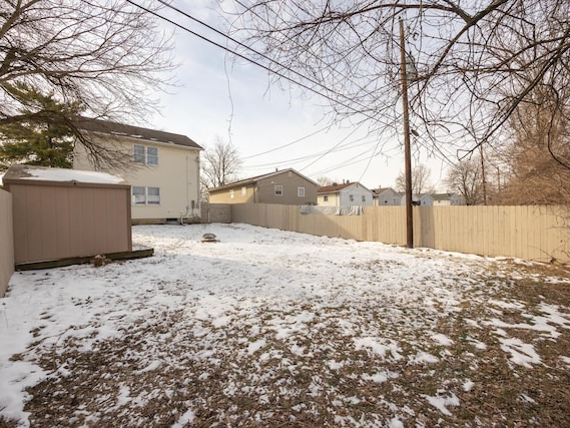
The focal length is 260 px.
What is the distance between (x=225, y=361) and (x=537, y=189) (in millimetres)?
9043

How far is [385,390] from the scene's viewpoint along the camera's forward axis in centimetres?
234

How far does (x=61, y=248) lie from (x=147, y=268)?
215 centimetres

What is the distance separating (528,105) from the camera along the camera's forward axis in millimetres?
3194

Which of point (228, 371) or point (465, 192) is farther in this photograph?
point (465, 192)

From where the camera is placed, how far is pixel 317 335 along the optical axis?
11.0 feet

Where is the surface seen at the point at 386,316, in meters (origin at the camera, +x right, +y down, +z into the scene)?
(1.51, 1.53, 3.93)

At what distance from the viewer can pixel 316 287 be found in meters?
5.34

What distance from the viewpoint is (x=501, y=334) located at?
337 centimetres

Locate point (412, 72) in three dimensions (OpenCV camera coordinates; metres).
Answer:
(1.31, -1.45, 2.71)

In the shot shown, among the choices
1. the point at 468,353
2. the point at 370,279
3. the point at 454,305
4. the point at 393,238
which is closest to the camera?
the point at 468,353

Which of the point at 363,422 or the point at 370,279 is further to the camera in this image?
the point at 370,279

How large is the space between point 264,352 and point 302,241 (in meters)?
9.49

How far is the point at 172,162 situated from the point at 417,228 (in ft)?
48.8

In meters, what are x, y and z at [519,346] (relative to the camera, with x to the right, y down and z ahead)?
(2.72, 1.54, 3.06)

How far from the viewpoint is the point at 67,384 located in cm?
242

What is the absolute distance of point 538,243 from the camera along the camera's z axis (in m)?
7.51

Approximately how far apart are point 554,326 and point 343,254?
5665 millimetres

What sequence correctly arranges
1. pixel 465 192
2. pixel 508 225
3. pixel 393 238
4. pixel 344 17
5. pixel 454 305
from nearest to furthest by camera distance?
1. pixel 344 17
2. pixel 454 305
3. pixel 508 225
4. pixel 393 238
5. pixel 465 192

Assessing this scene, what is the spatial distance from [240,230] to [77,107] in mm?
10395

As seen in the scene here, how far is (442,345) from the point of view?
3101 mm

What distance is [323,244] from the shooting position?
1149 centimetres
